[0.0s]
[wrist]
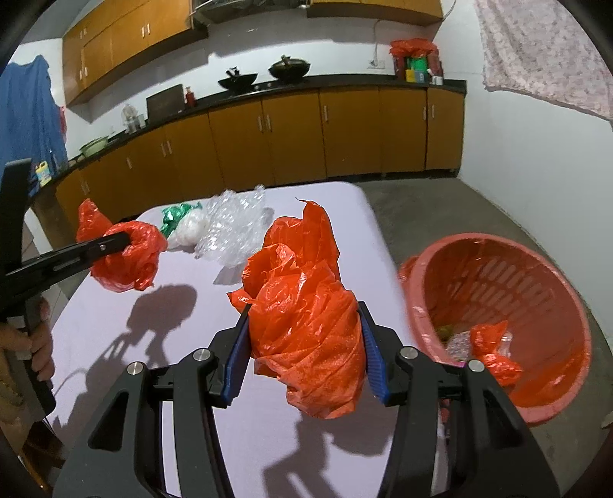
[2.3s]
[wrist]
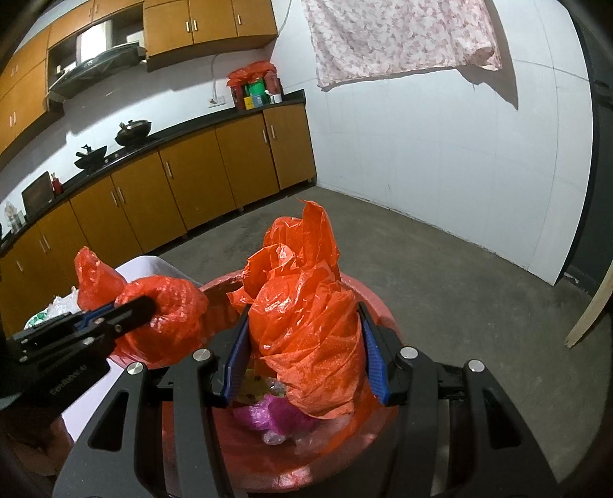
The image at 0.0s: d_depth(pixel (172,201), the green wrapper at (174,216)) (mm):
1306
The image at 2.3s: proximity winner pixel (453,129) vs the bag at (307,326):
bag at (307,326)
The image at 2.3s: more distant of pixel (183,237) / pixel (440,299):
pixel (183,237)
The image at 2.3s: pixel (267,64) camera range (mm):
1640
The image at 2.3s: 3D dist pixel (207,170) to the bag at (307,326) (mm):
1655
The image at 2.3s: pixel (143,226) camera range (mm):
1356
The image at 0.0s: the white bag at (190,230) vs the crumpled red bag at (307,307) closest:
crumpled red bag
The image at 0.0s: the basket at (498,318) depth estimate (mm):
299
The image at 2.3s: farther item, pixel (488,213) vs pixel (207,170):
pixel (207,170)
